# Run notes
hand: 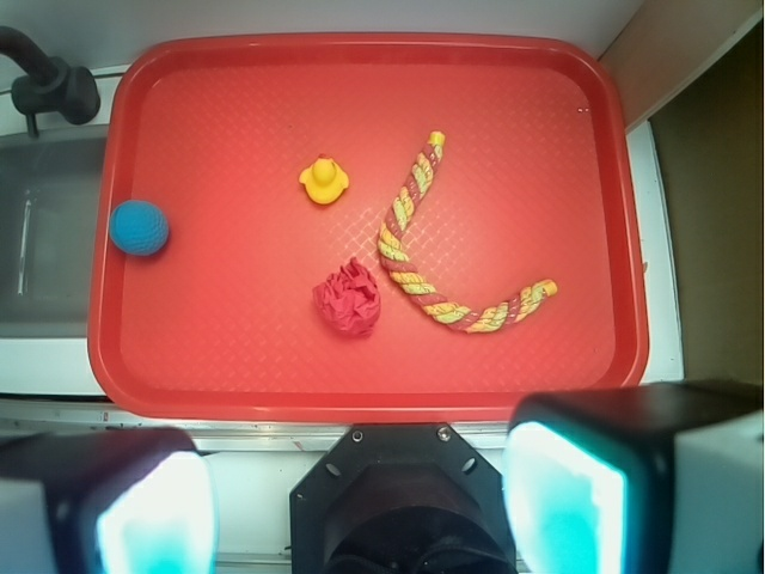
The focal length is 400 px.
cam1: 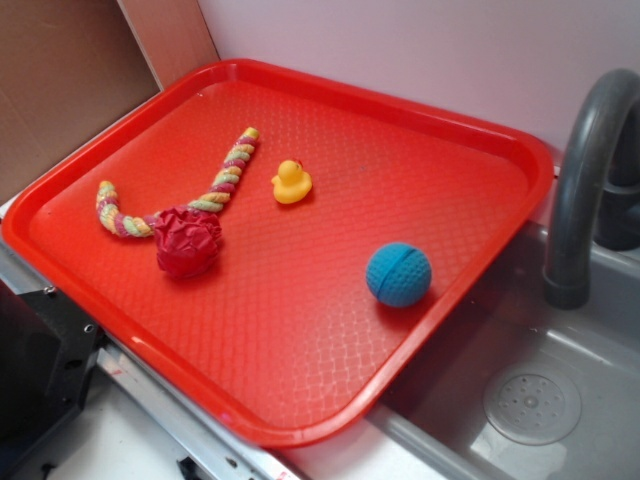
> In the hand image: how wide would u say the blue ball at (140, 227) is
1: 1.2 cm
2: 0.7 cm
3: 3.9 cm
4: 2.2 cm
3
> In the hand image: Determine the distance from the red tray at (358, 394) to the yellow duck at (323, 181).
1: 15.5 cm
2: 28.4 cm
1
